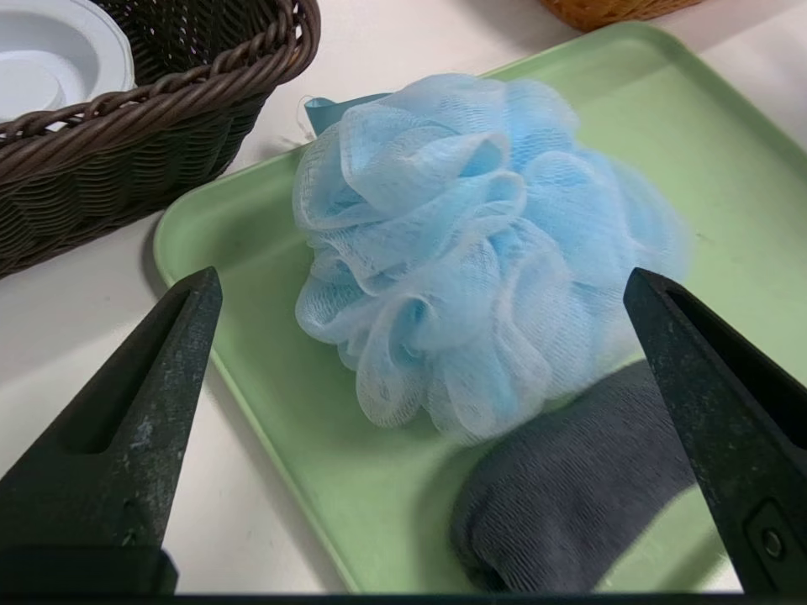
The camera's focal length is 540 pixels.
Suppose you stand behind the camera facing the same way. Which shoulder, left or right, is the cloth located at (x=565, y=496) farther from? left
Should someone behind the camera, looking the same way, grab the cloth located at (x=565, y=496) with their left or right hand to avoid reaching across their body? right
